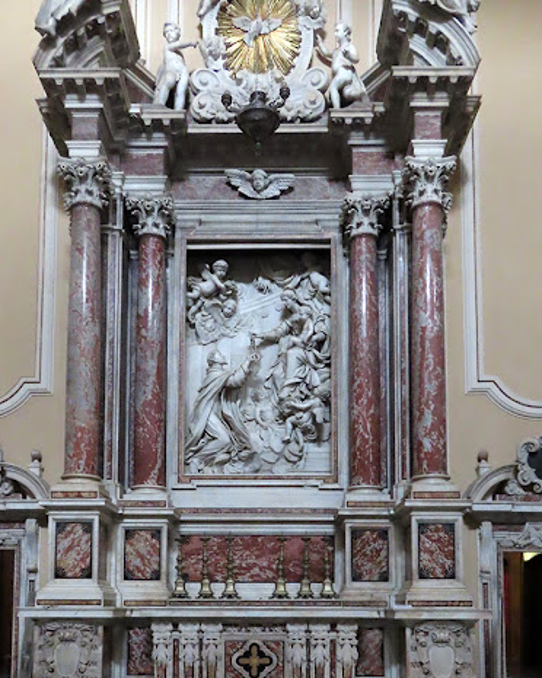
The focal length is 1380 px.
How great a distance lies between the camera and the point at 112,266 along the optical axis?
1125 cm

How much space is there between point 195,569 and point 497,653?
2503 mm

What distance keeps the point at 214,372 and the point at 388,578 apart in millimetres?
2214

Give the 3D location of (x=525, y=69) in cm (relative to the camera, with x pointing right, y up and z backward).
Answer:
(224, 237, -1215)

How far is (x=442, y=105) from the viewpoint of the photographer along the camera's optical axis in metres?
10.9

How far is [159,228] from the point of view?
1134 centimetres

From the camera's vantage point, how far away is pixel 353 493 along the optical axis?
11047mm

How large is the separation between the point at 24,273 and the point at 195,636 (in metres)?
3.57

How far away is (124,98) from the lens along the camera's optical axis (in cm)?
1106

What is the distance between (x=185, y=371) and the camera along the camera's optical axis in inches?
457

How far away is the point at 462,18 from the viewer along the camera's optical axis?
10.8 m

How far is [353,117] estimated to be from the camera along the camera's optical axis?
11211 mm

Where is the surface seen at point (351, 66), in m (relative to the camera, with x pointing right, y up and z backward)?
(0.67, 2.27, -11.49)

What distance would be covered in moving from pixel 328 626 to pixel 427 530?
1027 millimetres

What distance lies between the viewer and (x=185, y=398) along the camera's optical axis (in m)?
11.6

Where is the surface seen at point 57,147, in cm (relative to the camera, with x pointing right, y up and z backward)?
(-179, 160, -1155)

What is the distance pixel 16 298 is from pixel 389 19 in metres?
3.89

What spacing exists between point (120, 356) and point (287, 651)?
110 inches
